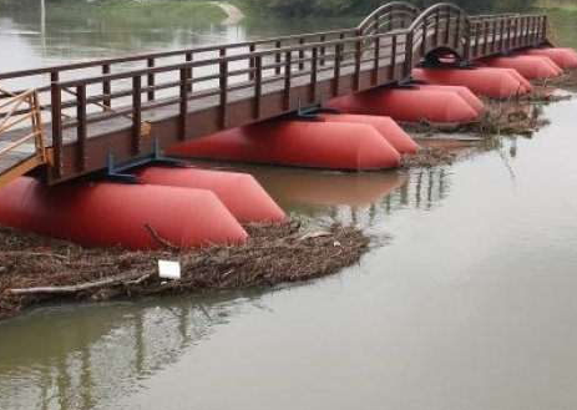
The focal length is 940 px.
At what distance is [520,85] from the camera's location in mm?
28898

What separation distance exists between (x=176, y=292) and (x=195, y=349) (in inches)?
51.9

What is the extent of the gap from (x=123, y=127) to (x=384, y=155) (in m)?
6.69

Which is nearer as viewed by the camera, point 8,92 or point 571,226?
point 8,92

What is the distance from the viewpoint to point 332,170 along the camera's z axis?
59.3ft

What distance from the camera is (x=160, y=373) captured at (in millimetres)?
9012

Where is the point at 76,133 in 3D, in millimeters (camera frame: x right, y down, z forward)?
(-2817, -947, 12314)

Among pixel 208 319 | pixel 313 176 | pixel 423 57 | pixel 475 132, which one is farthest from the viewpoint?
pixel 423 57

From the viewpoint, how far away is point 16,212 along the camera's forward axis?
12.0m

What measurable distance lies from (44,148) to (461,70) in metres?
20.0

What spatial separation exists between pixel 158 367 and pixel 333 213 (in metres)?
6.52

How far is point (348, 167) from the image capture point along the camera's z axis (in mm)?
17918

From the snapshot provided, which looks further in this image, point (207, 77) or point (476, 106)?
point (476, 106)

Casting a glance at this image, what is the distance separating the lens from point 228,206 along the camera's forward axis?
12867 millimetres

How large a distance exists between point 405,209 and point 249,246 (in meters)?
4.60

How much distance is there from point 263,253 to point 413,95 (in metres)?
13.1

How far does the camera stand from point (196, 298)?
10.7m

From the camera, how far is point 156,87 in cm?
1363

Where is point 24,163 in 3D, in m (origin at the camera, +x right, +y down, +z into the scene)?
(-3.06, -0.48, 10.69)

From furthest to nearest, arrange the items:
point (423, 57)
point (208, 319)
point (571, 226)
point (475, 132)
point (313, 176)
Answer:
point (423, 57)
point (475, 132)
point (313, 176)
point (571, 226)
point (208, 319)

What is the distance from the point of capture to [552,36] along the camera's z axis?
44.8m

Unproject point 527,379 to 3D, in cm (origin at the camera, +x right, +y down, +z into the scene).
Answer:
(228, 167, 919)
